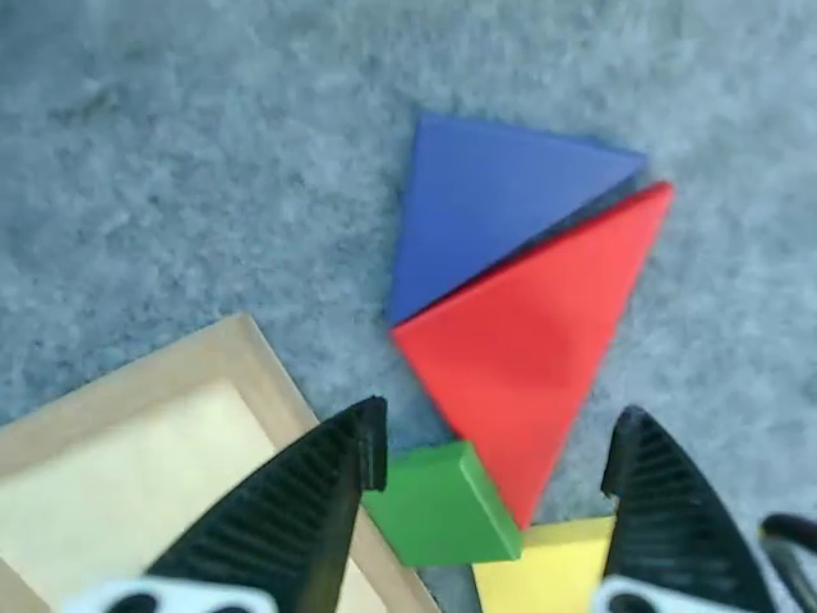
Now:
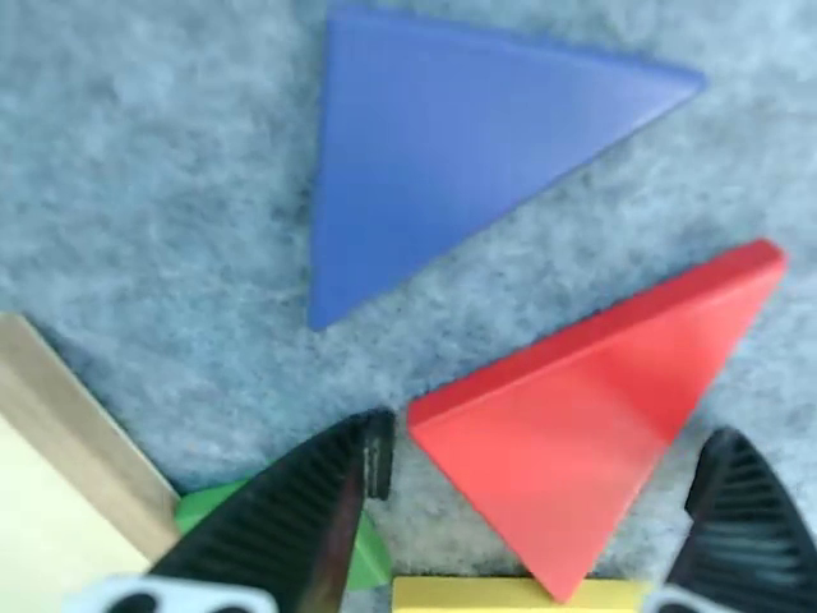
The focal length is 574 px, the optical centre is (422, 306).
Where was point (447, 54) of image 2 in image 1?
[508, 132]
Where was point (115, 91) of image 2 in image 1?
[302, 179]
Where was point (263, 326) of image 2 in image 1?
[388, 334]
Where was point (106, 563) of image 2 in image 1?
hidden
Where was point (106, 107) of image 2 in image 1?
[296, 190]
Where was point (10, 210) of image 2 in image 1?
[228, 262]
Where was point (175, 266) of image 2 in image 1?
[331, 293]
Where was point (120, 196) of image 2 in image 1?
[300, 246]
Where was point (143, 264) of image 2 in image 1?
[310, 294]
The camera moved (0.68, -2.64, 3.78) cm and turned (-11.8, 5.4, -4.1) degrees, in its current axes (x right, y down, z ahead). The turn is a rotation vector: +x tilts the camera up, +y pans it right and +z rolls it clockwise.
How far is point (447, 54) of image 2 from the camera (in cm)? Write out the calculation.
Match in image 1: (508, 132)
Lens distortion: small
Without the rotation = (508, 132) rotated by (11.8, -5.4, 4.1) degrees = (476, 1)
Shift in y = 1 - 54 = -53 px
Pixels from centre = 1 - 306 = -305 px
Depth = (focal length * move down - pixels from centre * move ahead) / shift = (574 * (-2.64) - (-305) * 3.78) / (-53) = (-1515.36 - (-1152.9)) / (-53) = -362.46 / (-53) = 6.8 cm
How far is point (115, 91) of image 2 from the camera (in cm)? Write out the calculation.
Match in image 1: (302, 179)
Lens distortion: small
Without the rotation = (302, 179) rotated by (11.8, -5.4, 4.1) degrees = (248, 31)
Shift in x = 248 - 115 = 133 px
Pixels from centre = 248 - 422 = -174 px
Depth = (focal length * move right - pixels from centre * move ahead) / shift = (574 * 0.68 - (-174) * 3.78) / 133 = (390.32 - (-657.72)) / 133 = 1048.04 / 133 = 7.9 cm
